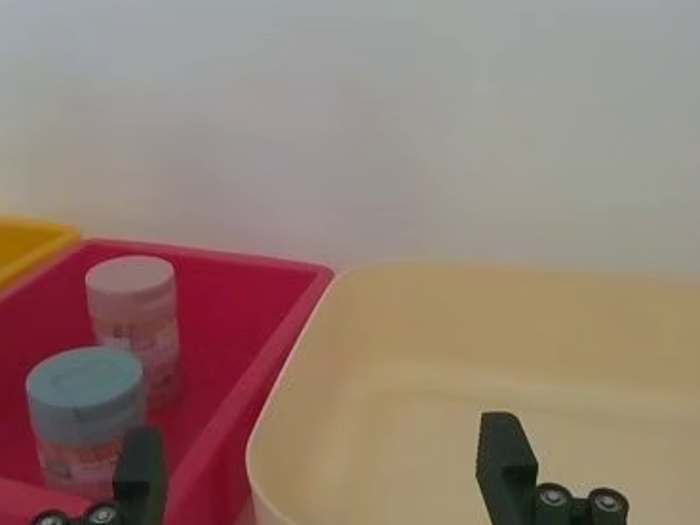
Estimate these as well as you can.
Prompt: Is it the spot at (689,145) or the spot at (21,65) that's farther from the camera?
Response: The spot at (21,65).

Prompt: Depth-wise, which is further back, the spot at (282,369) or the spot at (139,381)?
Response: The spot at (282,369).

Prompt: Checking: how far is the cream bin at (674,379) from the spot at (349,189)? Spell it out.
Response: Nine inches.

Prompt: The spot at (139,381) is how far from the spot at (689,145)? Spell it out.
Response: Thirteen inches.

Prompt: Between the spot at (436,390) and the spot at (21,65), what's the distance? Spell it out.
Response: Fifteen inches.

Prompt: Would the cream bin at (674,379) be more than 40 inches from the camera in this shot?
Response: No.

